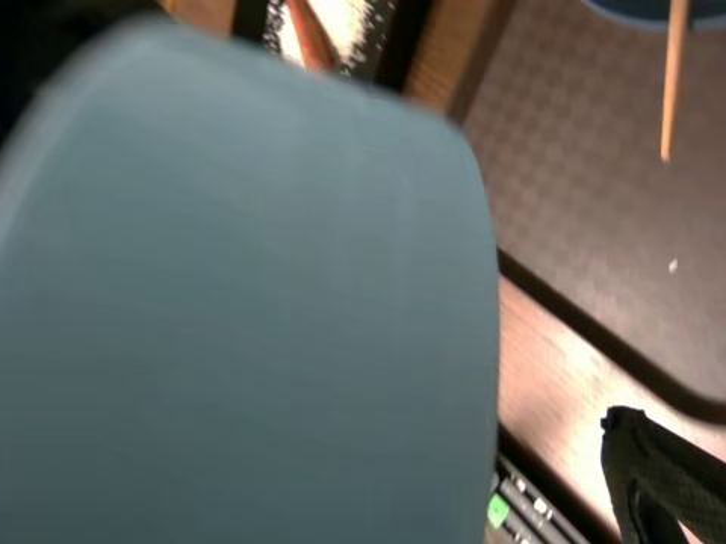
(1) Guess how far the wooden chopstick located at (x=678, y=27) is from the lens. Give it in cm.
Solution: 23.6cm
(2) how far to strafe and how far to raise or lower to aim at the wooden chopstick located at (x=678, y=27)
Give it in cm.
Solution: right: 14.2cm, up: 8.0cm
